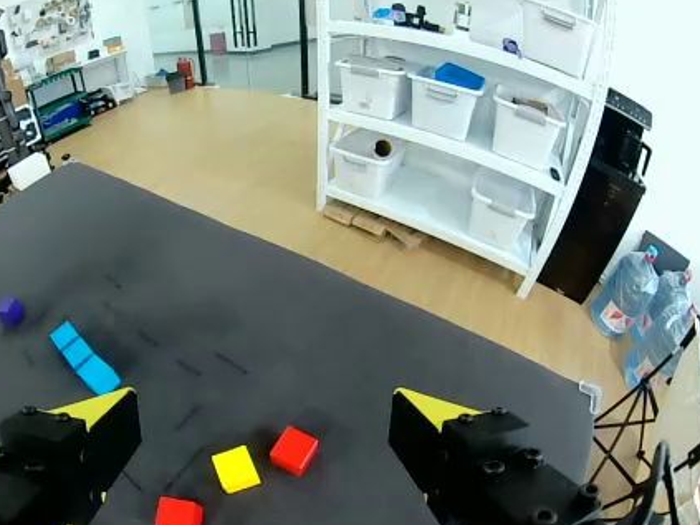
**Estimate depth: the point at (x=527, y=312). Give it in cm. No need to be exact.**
142 cm

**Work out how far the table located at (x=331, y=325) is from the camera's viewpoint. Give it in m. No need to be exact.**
0.39 m

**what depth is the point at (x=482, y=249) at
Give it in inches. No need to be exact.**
58 in

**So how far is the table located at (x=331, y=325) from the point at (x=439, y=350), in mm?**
127 mm

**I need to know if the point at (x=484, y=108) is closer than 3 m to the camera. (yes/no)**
yes

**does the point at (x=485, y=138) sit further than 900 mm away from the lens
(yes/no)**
yes

